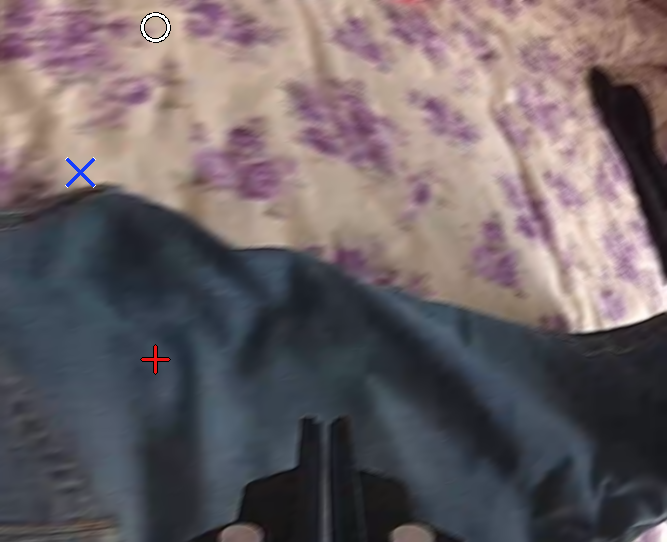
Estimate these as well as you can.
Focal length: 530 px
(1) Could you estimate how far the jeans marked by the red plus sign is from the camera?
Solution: 14.8cm
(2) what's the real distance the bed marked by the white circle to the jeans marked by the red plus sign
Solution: 17.5cm
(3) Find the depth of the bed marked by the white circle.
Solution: 23.3cm
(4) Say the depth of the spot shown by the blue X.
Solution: 18.0cm
